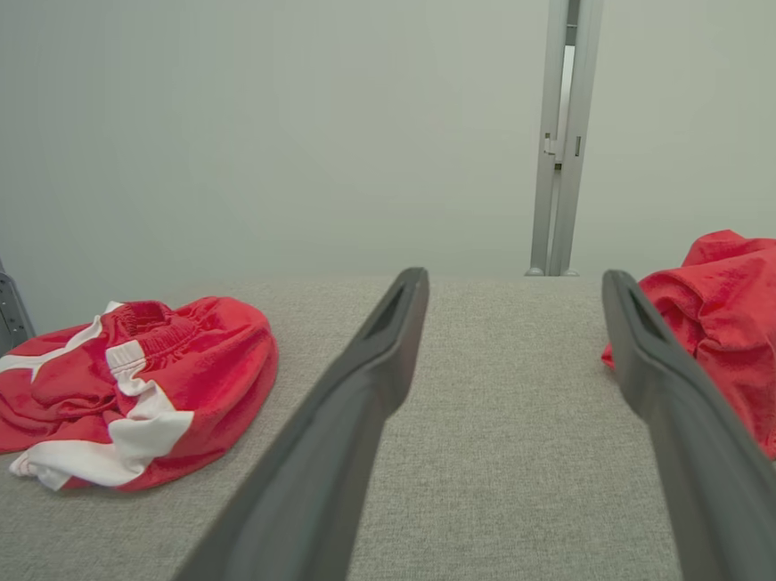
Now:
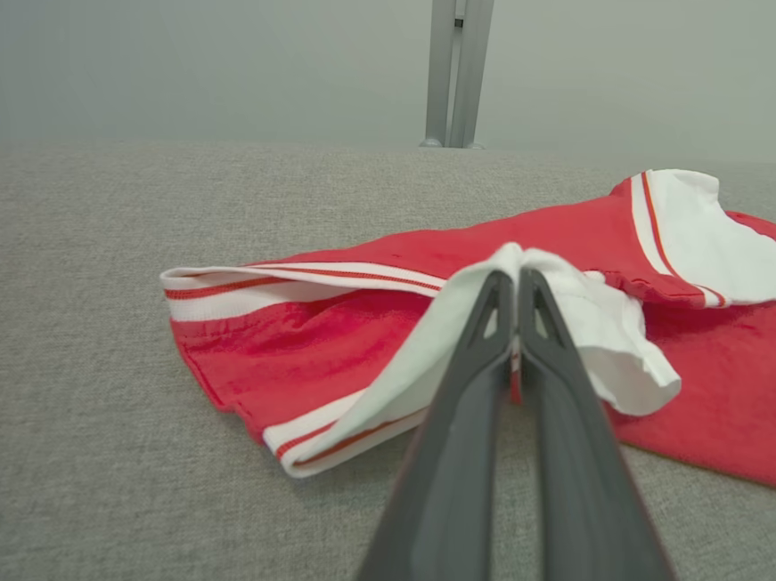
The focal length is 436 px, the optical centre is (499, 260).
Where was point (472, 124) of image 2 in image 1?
[567, 255]
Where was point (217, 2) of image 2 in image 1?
[392, 182]
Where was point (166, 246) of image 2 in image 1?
hidden
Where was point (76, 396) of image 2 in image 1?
hidden
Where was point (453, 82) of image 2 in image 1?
[551, 225]
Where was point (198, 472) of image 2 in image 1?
[425, 447]
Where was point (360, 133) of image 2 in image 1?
[480, 265]
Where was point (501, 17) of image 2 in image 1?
[587, 177]
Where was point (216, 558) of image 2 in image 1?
[439, 485]
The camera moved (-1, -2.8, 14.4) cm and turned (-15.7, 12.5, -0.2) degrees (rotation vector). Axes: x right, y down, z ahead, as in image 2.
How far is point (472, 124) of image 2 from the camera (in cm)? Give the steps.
Same point in image 1: (567, 255)
Lens distortion: small
Corrected for the turn = (567, 255) rotated by (15.7, -12.5, 0.2) degrees = (472, 132)
Shift in y = 132 - 124 = 8 px, too small to triangulate
Estimated depth ≈ 69.8 cm
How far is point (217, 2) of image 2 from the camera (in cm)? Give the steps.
Same point in image 1: (392, 182)
Lens distortion: too large to triangulate
Estimated depth ≈ 51.4 cm
